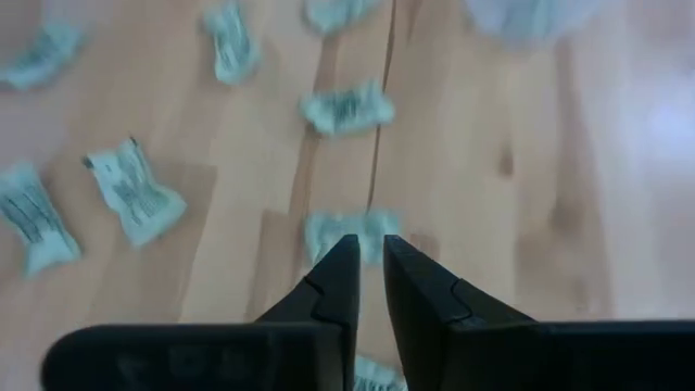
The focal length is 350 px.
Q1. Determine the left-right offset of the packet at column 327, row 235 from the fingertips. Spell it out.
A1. Left by twenty millimetres

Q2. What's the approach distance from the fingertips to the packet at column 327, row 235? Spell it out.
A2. Seventy-eight millimetres

